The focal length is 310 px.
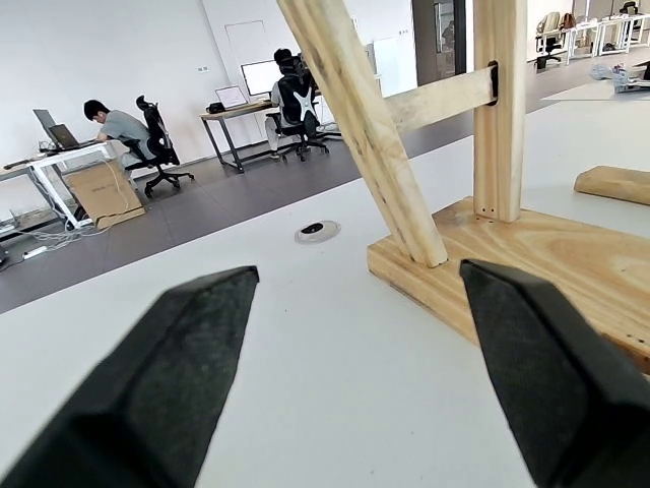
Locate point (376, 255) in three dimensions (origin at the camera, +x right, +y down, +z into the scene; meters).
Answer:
(0.028, -0.003, 0.262)

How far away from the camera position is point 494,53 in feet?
0.729

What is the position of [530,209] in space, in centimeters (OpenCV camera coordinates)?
(18.7, -4.9, 30.8)

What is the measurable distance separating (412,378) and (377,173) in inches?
5.05

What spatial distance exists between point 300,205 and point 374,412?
1.110ft

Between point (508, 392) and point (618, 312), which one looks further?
point (618, 312)

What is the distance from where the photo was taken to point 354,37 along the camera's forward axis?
0.551 feet

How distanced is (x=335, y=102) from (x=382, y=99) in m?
0.028

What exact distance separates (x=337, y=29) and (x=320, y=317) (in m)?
0.180

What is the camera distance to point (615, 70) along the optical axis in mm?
730

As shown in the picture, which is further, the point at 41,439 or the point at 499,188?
the point at 499,188

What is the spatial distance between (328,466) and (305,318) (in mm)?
105

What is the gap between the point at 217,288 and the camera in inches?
2.98

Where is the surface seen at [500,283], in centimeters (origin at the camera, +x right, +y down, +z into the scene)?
(3.8, 0.6, 7.4)

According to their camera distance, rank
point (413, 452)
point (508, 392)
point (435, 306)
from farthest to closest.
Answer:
point (435, 306) → point (413, 452) → point (508, 392)

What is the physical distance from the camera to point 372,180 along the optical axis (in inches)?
8.28

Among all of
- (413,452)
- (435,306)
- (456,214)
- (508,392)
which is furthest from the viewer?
(456,214)

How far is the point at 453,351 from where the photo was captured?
185mm

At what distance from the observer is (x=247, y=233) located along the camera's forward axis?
1.328ft

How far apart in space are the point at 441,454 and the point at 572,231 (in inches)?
7.96

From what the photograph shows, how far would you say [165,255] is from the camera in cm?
39.4

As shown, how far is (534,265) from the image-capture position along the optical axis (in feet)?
0.700

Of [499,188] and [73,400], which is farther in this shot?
[499,188]
